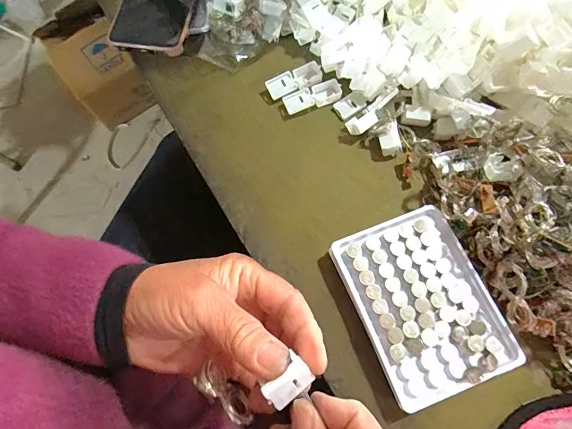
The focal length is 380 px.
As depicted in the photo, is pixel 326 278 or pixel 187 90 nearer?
pixel 326 278

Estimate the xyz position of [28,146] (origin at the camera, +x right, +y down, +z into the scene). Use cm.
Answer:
(-83.7, -22.0, 123.7)

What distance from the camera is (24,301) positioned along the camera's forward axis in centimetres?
23.5

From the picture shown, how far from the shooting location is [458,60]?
32.0 cm

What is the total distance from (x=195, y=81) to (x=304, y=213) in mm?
178

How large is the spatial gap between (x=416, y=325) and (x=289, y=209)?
0.450 ft

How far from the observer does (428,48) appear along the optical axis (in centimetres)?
33.2

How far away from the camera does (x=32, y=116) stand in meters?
1.225

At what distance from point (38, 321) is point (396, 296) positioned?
0.783ft

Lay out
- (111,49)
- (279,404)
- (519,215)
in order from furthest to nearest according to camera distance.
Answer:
(111,49)
(519,215)
(279,404)

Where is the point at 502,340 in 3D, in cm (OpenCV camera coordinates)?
(15.3, 8.9, 27.0)

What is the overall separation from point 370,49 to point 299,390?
29.0 cm

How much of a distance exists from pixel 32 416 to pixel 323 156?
278 millimetres

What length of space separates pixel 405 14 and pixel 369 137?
5.05 inches

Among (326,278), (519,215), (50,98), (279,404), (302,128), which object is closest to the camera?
(279,404)

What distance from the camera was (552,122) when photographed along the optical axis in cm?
30.3

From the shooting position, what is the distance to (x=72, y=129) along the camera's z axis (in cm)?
120.6

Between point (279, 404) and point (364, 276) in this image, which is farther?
point (364, 276)

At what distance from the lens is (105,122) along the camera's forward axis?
3.967 ft

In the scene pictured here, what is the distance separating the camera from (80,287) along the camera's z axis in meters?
0.233

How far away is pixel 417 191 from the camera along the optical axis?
33.1 cm

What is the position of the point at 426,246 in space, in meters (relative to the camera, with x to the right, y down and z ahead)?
(0.108, 0.025, 0.295)

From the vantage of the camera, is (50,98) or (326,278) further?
(50,98)
